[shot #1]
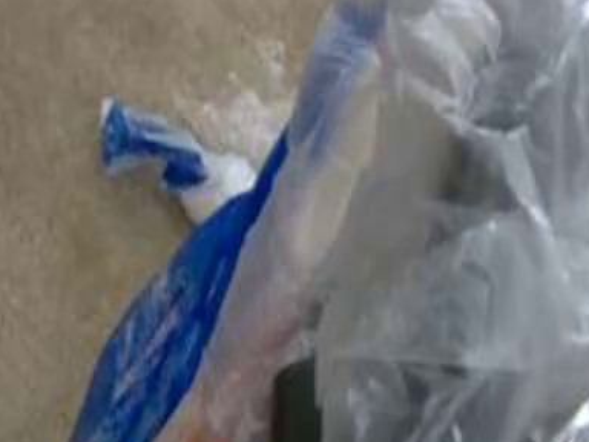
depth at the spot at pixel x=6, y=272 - 47.1 cm
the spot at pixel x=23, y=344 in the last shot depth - 44.7 cm
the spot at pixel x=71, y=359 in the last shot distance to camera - 45.6 cm
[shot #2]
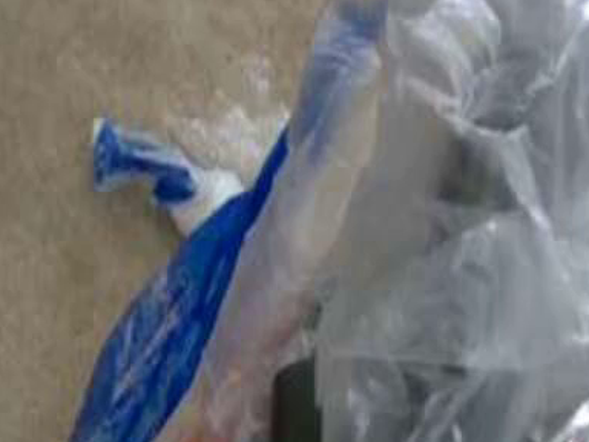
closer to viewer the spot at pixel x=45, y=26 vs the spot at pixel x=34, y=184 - the spot at pixel x=34, y=184
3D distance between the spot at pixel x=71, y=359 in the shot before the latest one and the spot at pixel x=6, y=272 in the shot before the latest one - 6.0 cm
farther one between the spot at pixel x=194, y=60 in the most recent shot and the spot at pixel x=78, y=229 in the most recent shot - the spot at pixel x=194, y=60 in the most recent shot
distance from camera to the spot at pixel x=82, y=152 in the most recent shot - 59.0 cm
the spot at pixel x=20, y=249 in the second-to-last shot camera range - 48.6 cm
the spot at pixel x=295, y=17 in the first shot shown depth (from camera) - 82.0 cm
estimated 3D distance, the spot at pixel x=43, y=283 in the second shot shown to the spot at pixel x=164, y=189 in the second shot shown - 10.7 cm
